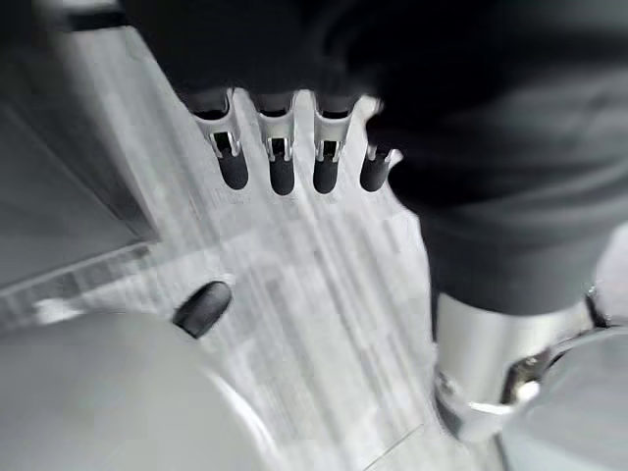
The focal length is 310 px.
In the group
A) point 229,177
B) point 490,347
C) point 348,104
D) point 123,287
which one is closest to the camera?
point 490,347

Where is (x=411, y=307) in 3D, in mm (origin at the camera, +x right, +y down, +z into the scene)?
(227, 134, 765)

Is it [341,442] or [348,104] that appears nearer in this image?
[348,104]

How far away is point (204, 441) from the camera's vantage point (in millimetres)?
184

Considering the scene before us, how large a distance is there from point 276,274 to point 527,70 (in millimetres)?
637

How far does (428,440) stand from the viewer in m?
0.74

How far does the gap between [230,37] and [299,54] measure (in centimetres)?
1.7

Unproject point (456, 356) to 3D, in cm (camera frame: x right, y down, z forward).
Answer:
(3.9, 2.9, 8.8)

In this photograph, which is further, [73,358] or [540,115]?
[73,358]

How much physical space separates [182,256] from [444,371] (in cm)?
60.5

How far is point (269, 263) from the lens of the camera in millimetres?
664

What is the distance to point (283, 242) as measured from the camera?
2.228 ft

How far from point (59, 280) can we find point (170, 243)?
18.9 cm

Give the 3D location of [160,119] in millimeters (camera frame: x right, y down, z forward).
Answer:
(-326, -274, 625)

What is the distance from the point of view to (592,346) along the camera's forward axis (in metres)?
0.91

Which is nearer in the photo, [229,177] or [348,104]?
[348,104]

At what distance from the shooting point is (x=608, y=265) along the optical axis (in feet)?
3.12

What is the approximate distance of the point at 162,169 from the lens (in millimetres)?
615

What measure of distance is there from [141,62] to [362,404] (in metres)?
0.87

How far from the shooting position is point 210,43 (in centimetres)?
7.4

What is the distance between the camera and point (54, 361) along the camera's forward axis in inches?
7.00

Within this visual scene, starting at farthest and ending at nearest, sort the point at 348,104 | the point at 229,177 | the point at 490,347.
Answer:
the point at 229,177 > the point at 348,104 > the point at 490,347

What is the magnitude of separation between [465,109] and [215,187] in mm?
649
